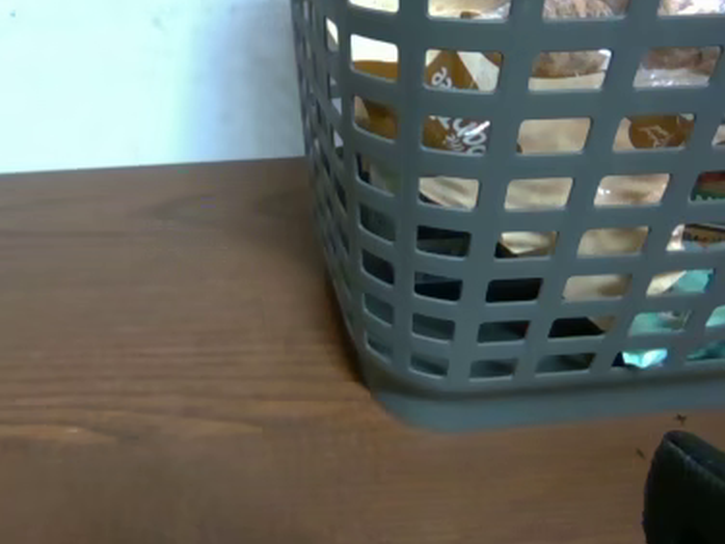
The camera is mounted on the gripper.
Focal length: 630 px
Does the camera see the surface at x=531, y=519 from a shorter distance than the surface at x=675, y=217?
No.
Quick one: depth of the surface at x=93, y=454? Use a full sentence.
Along the camera's viewing axis, the surface at x=93, y=454 is 296 mm out.
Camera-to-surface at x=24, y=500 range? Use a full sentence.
In camera coordinates, the surface at x=24, y=500 has a depth of 270 mm.
